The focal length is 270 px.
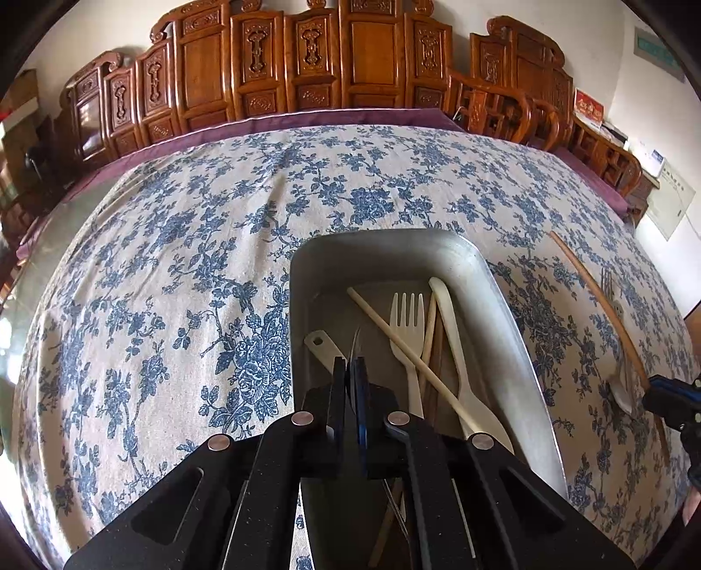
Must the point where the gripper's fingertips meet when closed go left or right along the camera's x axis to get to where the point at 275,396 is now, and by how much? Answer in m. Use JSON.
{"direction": "left", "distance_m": 0.047}

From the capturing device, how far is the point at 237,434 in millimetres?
142

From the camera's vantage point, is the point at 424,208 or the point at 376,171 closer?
the point at 424,208

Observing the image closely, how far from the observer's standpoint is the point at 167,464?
12.2 centimetres

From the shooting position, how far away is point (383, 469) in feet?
0.21

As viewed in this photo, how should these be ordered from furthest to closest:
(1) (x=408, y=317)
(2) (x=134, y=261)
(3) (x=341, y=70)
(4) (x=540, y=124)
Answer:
(3) (x=341, y=70) > (4) (x=540, y=124) > (2) (x=134, y=261) > (1) (x=408, y=317)

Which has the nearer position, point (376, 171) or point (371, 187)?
point (371, 187)

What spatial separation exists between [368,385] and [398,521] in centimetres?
9.0

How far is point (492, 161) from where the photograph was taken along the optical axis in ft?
1.25

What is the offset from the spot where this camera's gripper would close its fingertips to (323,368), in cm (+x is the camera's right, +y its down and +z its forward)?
(-1.7, 1.0, 3.9)

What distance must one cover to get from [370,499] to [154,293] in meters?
0.24

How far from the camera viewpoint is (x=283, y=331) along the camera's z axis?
0.19 meters

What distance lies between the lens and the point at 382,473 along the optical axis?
0.213 feet

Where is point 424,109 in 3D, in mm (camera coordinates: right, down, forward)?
(311, -787, 891)

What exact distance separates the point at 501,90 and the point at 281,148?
28.02 inches

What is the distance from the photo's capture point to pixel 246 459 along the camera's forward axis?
65mm

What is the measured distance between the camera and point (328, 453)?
6.8cm

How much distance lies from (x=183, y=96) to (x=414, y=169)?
3.654ft

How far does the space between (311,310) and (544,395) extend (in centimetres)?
19.0

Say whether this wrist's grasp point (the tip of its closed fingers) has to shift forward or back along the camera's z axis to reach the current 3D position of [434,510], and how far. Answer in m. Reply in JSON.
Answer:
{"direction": "back", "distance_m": 0.087}

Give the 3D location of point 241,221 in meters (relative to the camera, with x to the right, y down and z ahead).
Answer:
(-0.115, -0.081, 0.261)

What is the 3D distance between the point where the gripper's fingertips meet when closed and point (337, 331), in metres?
0.06

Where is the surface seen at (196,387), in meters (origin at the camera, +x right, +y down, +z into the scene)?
(-0.106, 0.061, 0.158)

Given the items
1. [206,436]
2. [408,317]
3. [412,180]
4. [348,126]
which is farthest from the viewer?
[348,126]

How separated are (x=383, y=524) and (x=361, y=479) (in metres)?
0.03

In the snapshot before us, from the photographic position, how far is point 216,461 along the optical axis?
0.06 meters
